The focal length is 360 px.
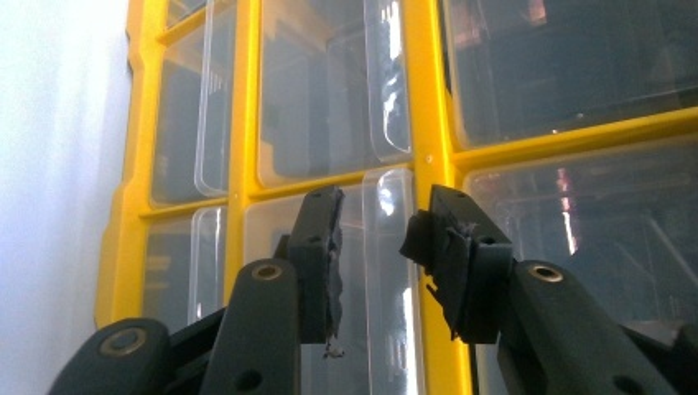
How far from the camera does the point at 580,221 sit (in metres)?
0.10

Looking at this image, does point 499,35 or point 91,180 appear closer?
point 499,35

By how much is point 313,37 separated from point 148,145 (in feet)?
0.44

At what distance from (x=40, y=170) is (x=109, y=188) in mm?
36

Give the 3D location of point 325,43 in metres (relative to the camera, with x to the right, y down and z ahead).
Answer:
(-0.011, -0.071, 0.165)

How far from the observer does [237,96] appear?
18.1cm

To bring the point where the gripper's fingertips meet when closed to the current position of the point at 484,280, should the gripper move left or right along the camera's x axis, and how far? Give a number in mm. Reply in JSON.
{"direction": "right", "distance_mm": 18}

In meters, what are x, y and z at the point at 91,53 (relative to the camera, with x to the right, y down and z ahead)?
(-0.166, -0.093, 0.229)

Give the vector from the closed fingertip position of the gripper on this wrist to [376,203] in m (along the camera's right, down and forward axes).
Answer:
(0.001, -0.004, 0.011)

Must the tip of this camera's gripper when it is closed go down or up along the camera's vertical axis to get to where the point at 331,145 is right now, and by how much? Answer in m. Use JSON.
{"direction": "up", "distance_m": 0.028}

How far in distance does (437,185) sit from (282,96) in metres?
0.10

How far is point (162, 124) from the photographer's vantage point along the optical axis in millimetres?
232

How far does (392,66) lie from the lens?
0.13m

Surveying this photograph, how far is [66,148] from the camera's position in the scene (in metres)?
0.21

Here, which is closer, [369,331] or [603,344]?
[603,344]

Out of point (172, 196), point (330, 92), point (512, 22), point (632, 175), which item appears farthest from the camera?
point (172, 196)

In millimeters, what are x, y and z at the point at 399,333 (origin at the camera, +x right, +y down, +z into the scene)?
(16, 43, 113)

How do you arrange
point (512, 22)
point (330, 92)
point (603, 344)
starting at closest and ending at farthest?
point (603, 344) < point (512, 22) < point (330, 92)

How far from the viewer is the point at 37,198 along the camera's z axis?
0.643 ft

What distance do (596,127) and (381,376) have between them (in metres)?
0.10

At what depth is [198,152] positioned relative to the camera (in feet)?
0.58

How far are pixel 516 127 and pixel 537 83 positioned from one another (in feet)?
0.05

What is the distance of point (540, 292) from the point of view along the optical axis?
0.197 feet

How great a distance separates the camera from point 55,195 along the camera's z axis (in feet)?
0.67

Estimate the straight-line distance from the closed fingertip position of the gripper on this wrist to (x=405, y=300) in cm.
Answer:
2.8

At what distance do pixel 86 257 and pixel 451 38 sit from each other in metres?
0.23

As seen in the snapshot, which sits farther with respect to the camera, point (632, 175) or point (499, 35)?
point (499, 35)
